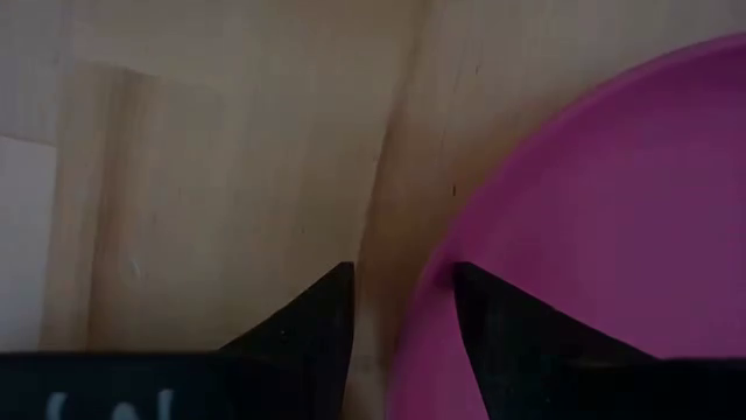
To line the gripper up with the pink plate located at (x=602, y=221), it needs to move 5.7 cm right.
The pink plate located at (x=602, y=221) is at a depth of 11.1 cm.
